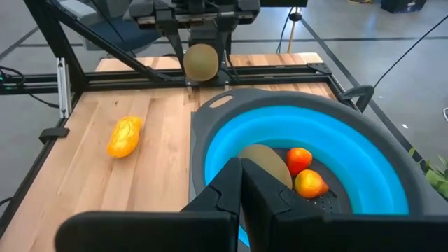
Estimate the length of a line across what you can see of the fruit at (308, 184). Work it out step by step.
Physical span: about 3.1 cm
Endpoints: (300, 173), (317, 196)
Span in the image = sqrt((317 - 300)^2 + (196 - 173)^2) = 29 px
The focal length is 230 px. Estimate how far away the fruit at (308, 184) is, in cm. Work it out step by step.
Depth = focal length * physical span / span in the image = 230 * 3.1 / 29 = 24.6 cm
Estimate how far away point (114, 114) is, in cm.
57.9
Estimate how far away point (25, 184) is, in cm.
43.8
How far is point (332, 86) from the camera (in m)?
0.663
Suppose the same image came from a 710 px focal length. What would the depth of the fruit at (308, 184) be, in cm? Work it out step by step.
Depth = focal length * physical span / span in the image = 710 * 3.1 / 29 = 75.9 cm
